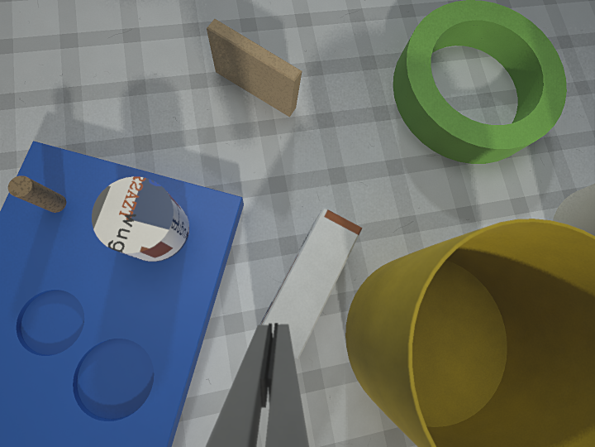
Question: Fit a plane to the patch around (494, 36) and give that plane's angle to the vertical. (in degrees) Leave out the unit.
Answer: 0

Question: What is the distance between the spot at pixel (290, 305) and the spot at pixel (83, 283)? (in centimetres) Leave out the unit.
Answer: 11

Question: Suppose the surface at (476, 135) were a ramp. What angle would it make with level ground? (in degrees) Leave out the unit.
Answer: 0

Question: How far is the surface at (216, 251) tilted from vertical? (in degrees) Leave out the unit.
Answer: 90

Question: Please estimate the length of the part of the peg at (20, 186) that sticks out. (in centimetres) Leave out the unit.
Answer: 3

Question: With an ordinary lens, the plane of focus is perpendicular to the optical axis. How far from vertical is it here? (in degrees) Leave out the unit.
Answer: 77

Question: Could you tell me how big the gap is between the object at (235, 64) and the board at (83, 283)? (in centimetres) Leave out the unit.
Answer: 7

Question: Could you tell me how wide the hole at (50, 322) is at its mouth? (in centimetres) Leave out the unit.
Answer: 3

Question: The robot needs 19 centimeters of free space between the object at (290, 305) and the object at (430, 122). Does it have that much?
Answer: Nope

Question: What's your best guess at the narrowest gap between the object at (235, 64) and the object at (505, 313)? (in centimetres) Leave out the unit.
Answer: 11

